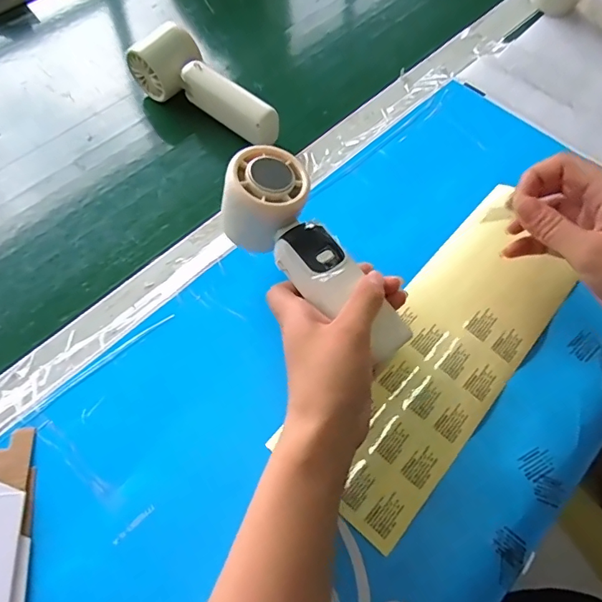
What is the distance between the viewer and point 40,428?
1.029 ft

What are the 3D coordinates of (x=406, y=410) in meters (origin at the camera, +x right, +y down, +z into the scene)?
(0.071, 0.074, 0.317)

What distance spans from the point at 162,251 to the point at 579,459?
34.7cm

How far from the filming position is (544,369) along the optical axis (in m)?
0.341

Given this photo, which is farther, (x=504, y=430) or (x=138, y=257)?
(x=138, y=257)

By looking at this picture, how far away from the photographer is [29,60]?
510mm

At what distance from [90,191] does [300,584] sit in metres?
0.360

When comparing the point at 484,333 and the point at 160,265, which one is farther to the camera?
the point at 160,265

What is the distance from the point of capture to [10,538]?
27.7cm

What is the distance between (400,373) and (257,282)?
126 mm

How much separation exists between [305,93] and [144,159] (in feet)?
2.584

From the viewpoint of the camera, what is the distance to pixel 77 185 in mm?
427

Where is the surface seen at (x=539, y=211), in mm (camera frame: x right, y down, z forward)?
(152, -57, 299)

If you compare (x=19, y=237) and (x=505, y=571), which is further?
(x=19, y=237)

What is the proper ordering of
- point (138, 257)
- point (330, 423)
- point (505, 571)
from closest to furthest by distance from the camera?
point (330, 423), point (505, 571), point (138, 257)

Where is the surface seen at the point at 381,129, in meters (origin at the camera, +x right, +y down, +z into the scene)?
(0.078, -0.166, 0.455)

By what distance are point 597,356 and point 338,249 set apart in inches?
8.25

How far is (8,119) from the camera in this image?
471mm

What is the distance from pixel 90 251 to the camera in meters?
0.398

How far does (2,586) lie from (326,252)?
0.891 ft

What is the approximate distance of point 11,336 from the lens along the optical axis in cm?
36.4

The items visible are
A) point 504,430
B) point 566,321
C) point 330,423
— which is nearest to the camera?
point 330,423

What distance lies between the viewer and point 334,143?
1.481 ft
